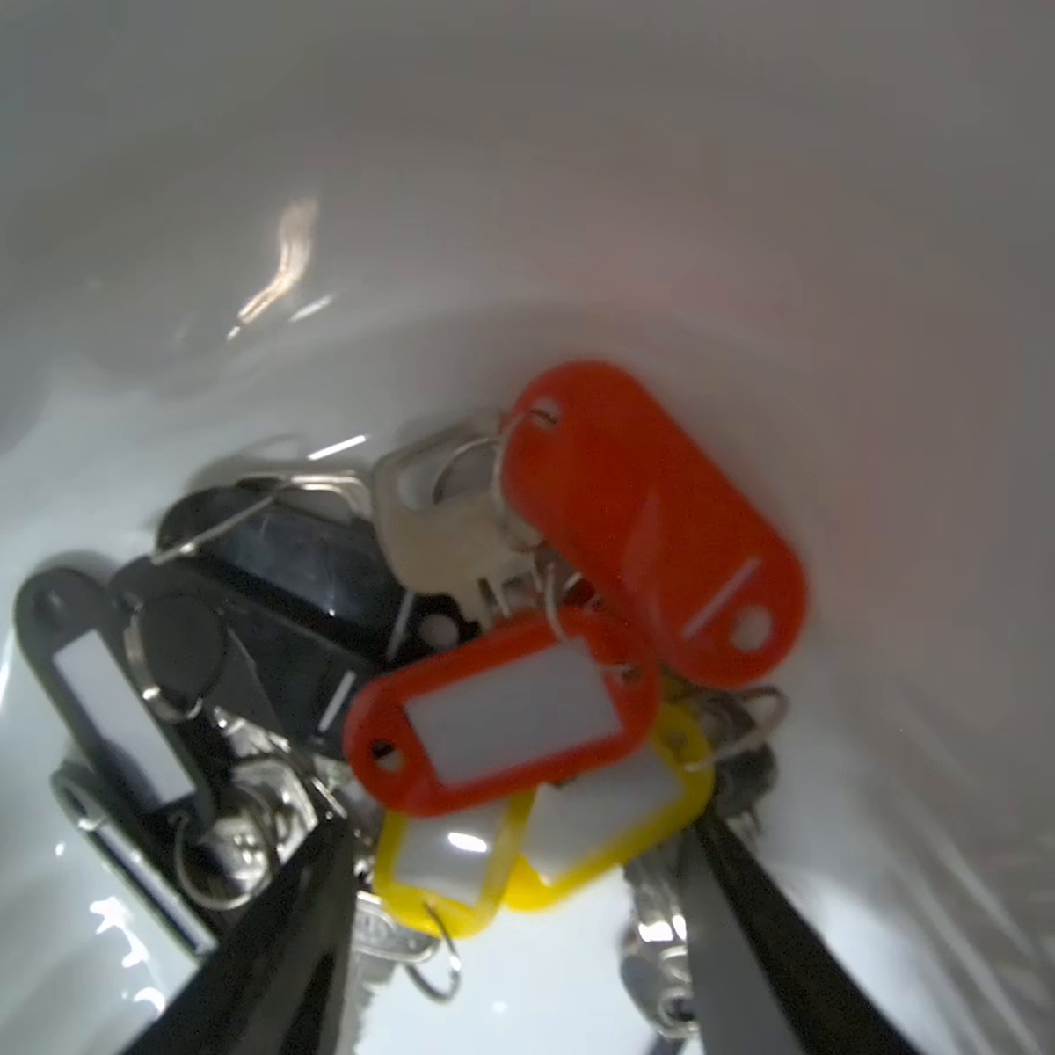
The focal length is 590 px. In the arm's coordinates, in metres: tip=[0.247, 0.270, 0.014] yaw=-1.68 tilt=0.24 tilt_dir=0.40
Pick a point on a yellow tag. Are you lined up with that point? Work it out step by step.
Yellow tag: pixel (600, 818)
Spot straight below the gripper: (495, 854)
Offset right in the image: about 0.015 m
Offset up in the image: about 0.015 m
Image right, in the arm's axes = (cos(yaw), sin(yaw)) = (cos(-1.68), sin(-1.68)) = (-0.109, -0.994)
Image up, in the arm's axes = (-sin(yaw), cos(yaw)) = (0.994, -0.109)
Move = offset right * image right + offset up * image up = 0.015 * (-0.109, -0.994) + 0.015 * (0.994, -0.109) = (0.013, -0.017) m
Target = tip + move = (0.247, 0.270) + (0.013, -0.017) = (0.260, 0.253) m
Distance to move = sqrt(0.013^2 + (-0.017)^2) = 0.021 m
Lined up (within 0.02 m)? 0.021 >= 0.02, so no
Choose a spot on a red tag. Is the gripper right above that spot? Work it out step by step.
Red tag: pixel (494, 719)
Spot straight below the gripper: (495, 854)
Offset right in the image: about 0.002 m
Offset up in the image: about 0.030 m
Image right, in the arm's axes = (cos(yaw), sin(yaw)) = (cos(-1.68), sin(-1.68)) = (-0.109, -0.994)
Image up, in the arm's axes = (-sin(yaw), cos(yaw)) = (0.994, -0.109)
Move = offset right * image right + offset up * image up = 0.002 * (-0.109, -0.994) + 0.030 * (0.994, -0.109) = (0.030, -0.005) m
Target = tip + move = (0.247, 0.270) + (0.030, -0.005) = (0.277, 0.265) m
Distance to move = sqrt(0.030^2 + (-0.005)^2) = 0.030 m
Lined up (within 0.02 m)? 0.030 >= 0.02, so no
